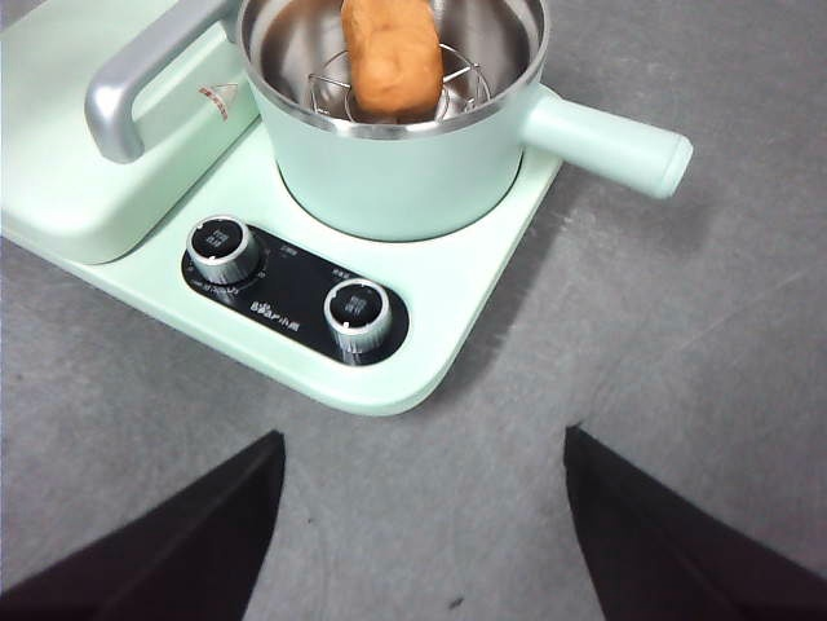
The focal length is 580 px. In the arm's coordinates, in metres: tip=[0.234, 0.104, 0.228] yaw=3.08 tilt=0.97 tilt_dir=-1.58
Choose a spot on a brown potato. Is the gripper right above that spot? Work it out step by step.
Brown potato: pixel (390, 54)
Spot straight below the gripper: (446, 596)
Offset right in the picture: about -0.023 m
Offset up in the picture: about 0.228 m
Picture right, in the arm's axes = (cos(yaw), sin(yaw)) = (cos(3.08), sin(3.08)) = (-0.998, 0.062)
Picture up, in the arm's axes = (-sin(yaw), cos(yaw)) = (-0.062, -0.998)
Move = offset right * picture right + offset up * picture up = -0.023 * (-0.998, 0.062) + 0.228 * (-0.062, -0.998) = (0.009, -0.229) m
Goal = tip + move = (0.234, 0.104) + (0.009, -0.229) = (0.243, -0.125) m
Length of the move = sqrt(0.009^2 + (-0.229)^2) = 0.229 m
Lined up (within 0.02 m)? 0.229 >= 0.02, so no
